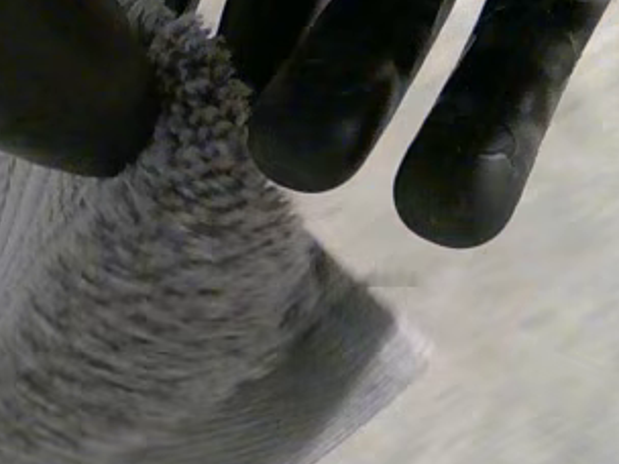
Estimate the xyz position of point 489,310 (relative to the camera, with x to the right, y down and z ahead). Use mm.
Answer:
(120, 53, 563)

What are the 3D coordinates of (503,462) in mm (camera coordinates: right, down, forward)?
(127, 153, 547)

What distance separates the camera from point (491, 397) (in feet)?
1.816

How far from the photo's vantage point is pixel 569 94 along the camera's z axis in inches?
23.07

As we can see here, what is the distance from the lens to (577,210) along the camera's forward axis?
57.4cm

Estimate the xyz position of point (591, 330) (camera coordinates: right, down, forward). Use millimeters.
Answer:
(186, 66, 562)

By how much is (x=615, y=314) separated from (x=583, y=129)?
0.422 ft

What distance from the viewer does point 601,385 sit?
55.6 cm

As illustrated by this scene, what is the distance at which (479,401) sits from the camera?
0.553 meters

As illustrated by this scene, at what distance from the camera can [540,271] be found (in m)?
0.567

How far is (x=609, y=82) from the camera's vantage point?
0.588m

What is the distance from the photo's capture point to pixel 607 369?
55.8cm

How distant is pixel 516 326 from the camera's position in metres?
0.561
